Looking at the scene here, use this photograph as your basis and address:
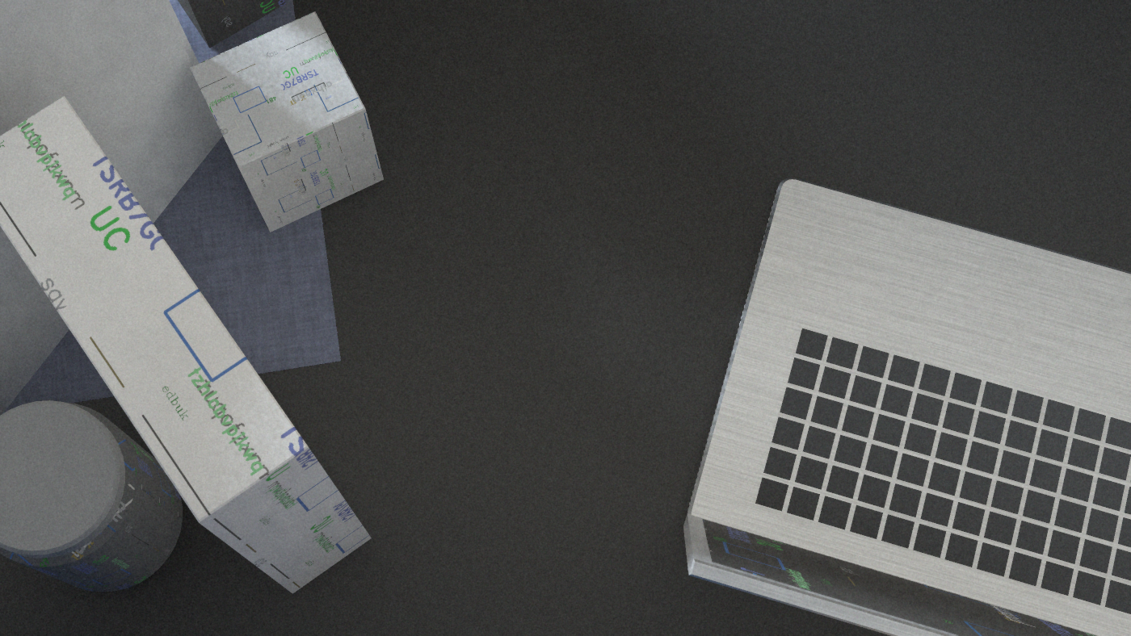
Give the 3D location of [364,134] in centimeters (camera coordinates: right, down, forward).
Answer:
(-11.6, -10.6, 94.2)

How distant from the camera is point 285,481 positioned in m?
0.72

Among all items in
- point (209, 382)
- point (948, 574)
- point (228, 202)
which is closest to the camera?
point (209, 382)

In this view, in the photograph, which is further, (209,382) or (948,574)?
(948,574)

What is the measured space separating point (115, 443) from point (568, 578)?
0.28 metres

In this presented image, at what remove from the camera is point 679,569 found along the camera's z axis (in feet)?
3.14

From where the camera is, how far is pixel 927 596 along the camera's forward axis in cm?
87.8

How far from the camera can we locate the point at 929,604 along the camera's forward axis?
2.761 ft

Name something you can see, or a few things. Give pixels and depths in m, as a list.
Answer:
- box (167,353): 0.705 m
- laptop (922,428): 0.969 m

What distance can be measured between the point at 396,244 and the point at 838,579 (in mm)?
350

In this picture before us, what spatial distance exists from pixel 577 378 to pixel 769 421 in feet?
0.39

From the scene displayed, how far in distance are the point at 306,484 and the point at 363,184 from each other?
1.002 feet

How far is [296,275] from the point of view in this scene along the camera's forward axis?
1001 millimetres

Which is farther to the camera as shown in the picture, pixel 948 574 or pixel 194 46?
pixel 194 46

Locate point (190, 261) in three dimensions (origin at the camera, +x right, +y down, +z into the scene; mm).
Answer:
(-230, -34, 1003)

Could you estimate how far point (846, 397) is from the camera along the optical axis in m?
0.97

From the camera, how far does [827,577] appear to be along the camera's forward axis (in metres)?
0.83

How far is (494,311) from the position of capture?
998mm
